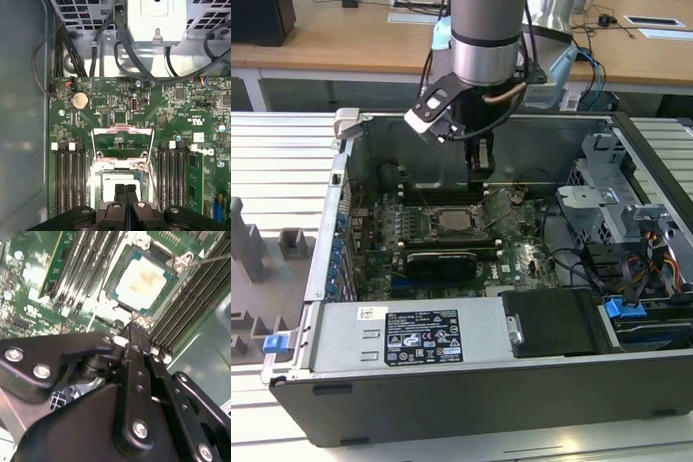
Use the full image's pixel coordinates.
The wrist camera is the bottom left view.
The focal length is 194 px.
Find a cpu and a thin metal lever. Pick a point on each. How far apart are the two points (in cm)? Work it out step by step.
Cpu: at (143, 277), depth ≈ 19.6 cm
Thin metal lever: at (225, 256), depth ≈ 18.8 cm
Difference in the image plane ≈ 8.3 cm
Depth difference = 19.6 − 18.8 = 0.8 cm
Distance = √(difference in the image plane² + depth difference²) = √(8.3² + 0.8²) = 8.3 cm
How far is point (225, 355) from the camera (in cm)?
18.4
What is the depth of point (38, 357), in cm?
7.4
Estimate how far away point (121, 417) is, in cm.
6.5
